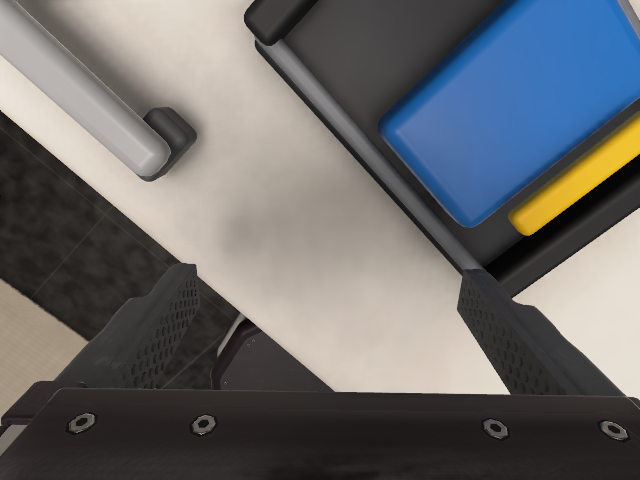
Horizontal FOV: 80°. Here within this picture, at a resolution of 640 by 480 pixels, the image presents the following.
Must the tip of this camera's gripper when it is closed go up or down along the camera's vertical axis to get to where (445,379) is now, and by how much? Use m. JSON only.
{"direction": "down", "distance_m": 0.065}

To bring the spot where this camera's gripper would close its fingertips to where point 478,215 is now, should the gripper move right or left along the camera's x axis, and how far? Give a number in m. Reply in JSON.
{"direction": "right", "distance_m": 0.062}

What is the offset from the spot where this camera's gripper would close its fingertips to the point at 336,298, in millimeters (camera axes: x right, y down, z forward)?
(5, 13, 51)

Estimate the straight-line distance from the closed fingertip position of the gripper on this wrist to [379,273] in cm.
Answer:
5.4

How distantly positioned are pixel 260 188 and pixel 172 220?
0.049 metres

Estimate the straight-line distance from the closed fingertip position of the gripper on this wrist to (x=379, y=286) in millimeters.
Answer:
57

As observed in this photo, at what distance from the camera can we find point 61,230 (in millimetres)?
994

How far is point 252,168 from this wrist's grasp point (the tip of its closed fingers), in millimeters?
71

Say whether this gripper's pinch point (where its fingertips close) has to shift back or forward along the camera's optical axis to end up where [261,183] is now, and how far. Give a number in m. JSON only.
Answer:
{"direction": "forward", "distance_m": 0.027}

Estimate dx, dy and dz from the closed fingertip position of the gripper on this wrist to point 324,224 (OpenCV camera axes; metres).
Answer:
(-0.002, -0.028, 0.035)

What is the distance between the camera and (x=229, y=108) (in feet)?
0.581

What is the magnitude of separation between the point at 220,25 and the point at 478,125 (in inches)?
4.56

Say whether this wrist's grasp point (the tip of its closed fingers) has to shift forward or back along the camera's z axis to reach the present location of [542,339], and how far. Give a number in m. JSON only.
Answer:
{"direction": "back", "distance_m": 0.050}

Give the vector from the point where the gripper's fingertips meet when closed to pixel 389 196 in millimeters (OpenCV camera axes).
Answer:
(30, -41, 26)

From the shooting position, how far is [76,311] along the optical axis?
1082mm

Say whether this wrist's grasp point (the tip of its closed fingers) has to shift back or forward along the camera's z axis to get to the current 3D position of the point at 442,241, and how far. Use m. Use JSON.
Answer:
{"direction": "forward", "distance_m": 0.019}

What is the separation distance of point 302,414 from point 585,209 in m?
0.167

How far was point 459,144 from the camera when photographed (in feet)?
0.486

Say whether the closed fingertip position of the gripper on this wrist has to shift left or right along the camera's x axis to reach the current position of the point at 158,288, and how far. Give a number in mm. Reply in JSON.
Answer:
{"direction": "left", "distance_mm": 62}

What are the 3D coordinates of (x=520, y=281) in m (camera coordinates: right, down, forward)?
(0.095, 0.020, 0.181)
